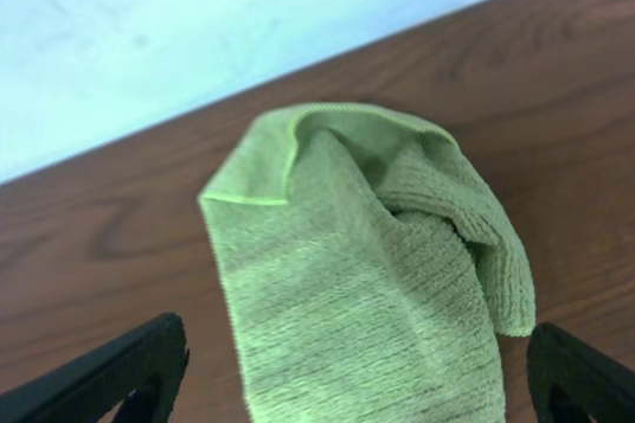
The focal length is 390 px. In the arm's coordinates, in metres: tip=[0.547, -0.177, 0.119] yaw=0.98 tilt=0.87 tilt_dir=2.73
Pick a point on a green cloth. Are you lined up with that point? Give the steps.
Green cloth: pixel (373, 268)
Going straight down, the gripper lands at: (402, 367)
Gap right in the picture ~ -0.014 m
Gap up in the picture ~ 0.051 m
Picture right, in the arm's axes = (cos(yaw), sin(yaw)) = (cos(0.98), sin(0.98)) = (0.557, 0.830)
Picture up, in the arm's axes = (-sin(yaw), cos(yaw)) = (-0.830, 0.557)
Move = gap right * picture right + gap up * picture up = -0.014 * (0.557, 0.830) + 0.051 * (-0.830, 0.557) = (-0.050, 0.017) m
Goal = tip + move = (0.547, -0.177) + (-0.050, 0.017) = (0.497, -0.160) m
Distance to move = sqrt((-0.050)**2 + 0.017**2) = 0.053 m
Lined up (within 0.02 m)? 0.053 >= 0.02, so no
